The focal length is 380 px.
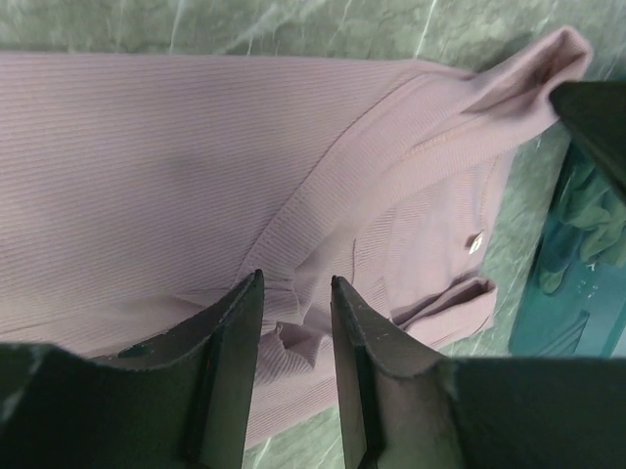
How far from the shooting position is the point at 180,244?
0.141 meters

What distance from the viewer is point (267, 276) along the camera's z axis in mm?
165

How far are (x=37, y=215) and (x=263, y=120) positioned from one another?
0.261 feet

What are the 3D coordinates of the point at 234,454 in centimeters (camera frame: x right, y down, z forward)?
(-2.0, 5.8, 10.0)

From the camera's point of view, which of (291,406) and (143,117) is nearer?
(143,117)

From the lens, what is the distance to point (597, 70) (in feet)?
0.936

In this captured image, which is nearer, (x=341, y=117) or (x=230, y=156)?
(x=230, y=156)

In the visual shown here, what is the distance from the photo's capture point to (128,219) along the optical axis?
128mm

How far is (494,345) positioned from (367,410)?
38.1 cm

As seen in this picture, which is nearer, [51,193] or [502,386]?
[502,386]

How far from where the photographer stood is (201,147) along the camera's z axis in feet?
0.438

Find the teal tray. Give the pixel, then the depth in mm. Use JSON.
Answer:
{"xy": [572, 283], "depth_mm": 388}

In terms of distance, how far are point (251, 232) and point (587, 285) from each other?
460 millimetres

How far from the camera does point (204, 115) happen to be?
0.131m

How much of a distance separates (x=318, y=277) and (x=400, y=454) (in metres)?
0.134

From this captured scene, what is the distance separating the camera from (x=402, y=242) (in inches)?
8.90

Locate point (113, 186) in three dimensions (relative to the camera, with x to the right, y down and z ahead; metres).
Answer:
(-0.064, -0.016, 0.123)

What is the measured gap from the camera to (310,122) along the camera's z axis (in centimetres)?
15.4
